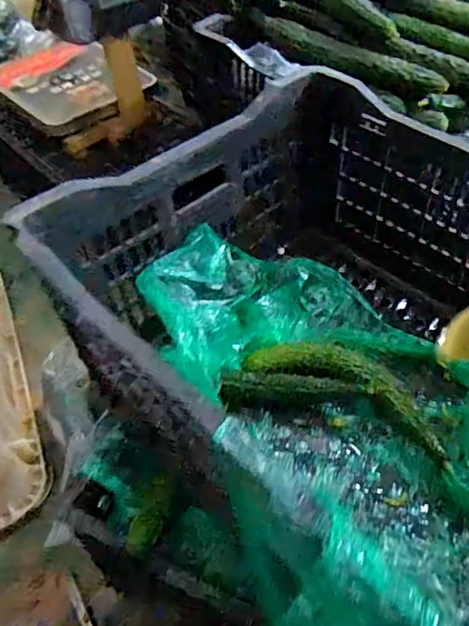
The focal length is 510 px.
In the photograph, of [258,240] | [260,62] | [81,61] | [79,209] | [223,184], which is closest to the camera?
[79,209]

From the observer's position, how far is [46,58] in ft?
4.275

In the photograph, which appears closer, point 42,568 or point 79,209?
point 79,209

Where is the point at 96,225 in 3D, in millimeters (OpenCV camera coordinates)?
(-120, -78, 478)

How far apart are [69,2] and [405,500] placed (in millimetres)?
922

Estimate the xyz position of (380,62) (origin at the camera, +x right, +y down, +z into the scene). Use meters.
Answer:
(0.202, -0.340, 0.672)

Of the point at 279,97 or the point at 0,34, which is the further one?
the point at 0,34

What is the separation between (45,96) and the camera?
4.055 ft

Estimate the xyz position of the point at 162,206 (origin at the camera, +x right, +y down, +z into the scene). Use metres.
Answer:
(-0.068, -0.107, 0.527)

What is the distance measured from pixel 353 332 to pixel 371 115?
250mm

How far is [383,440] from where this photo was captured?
51.1 cm

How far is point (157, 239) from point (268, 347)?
167mm

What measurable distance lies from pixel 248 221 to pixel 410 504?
1.190ft

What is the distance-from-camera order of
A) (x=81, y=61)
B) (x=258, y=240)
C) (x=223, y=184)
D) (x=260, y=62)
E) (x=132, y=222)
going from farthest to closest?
(x=81, y=61)
(x=260, y=62)
(x=258, y=240)
(x=223, y=184)
(x=132, y=222)

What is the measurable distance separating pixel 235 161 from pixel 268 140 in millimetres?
50

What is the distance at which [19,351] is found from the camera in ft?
3.793

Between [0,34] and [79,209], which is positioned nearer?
[79,209]

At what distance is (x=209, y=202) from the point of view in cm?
56.8

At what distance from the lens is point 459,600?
0.412 metres

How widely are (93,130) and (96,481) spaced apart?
0.898 meters

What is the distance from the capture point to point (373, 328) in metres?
0.595

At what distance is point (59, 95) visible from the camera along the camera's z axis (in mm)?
1231

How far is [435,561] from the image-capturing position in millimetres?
432
